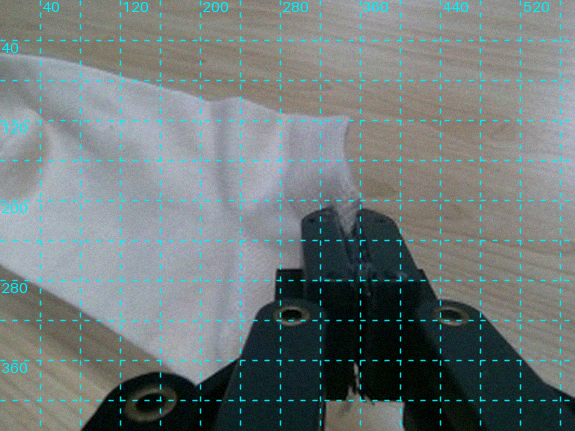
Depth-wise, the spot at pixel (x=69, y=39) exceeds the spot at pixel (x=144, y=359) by 18 centimeters.
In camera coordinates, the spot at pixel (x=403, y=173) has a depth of 22 centimeters.
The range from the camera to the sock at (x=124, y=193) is 15 centimeters.
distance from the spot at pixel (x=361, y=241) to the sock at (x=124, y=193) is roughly 9 centimeters
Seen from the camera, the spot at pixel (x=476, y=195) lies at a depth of 21 centimeters.
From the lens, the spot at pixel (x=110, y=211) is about 15 centimeters away.
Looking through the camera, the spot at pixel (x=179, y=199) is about 14 centimeters away.
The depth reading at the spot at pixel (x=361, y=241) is 9 centimeters.
